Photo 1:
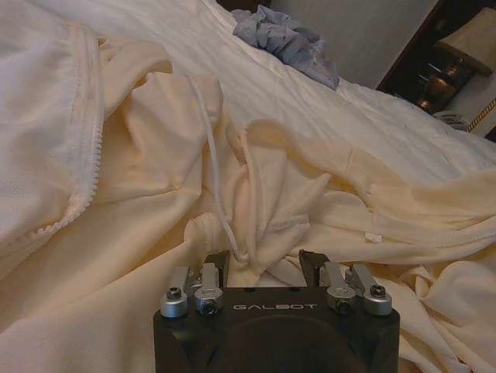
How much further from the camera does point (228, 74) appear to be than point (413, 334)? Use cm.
34.4 cm.
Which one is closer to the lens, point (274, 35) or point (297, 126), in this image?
Point (297, 126).
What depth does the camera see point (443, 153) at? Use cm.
92.7 cm.
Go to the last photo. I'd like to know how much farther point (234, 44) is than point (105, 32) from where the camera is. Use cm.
38.0 cm.
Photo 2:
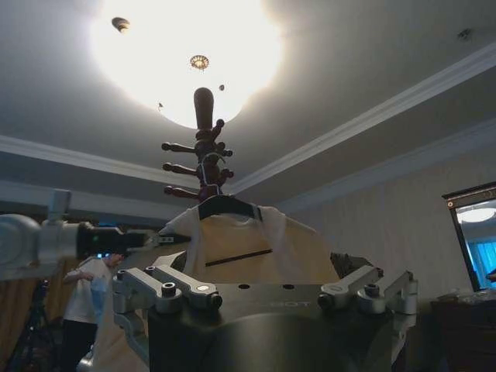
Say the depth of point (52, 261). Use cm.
49.5 cm.
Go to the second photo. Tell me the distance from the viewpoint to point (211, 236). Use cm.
61.7 cm.
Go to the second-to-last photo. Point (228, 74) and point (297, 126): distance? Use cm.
16.1 cm.
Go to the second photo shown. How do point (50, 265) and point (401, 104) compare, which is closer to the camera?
Point (50, 265).
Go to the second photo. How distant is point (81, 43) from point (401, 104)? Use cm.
248.5 cm.
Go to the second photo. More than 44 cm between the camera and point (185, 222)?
Yes.
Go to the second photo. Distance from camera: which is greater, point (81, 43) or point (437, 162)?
Point (437, 162).
